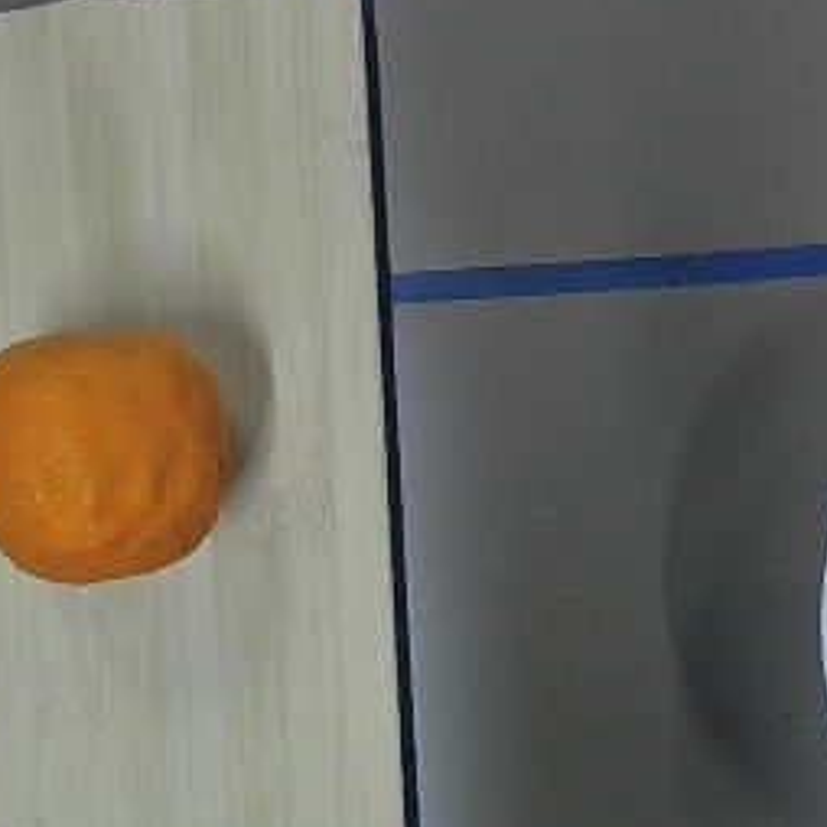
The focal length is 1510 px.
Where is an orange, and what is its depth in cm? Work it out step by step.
Pixel: (96, 428)
Edges: (99, 333), (99, 581)
Size in the image = 581 - 333 = 248 px
Actual size: about 7.0 cm
Distance from the camera = focal length * actual size / size in the image = 1510 * 7.0 / 248 = 42.6 cm
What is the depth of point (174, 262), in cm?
47.4
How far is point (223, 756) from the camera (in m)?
0.48
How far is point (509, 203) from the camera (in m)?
0.48
